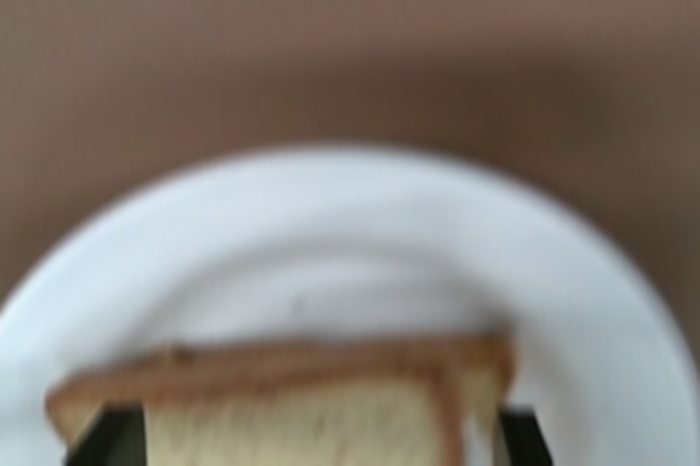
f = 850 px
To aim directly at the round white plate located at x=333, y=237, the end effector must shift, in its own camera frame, up.
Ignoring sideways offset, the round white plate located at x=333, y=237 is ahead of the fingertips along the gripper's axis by 0.089m.
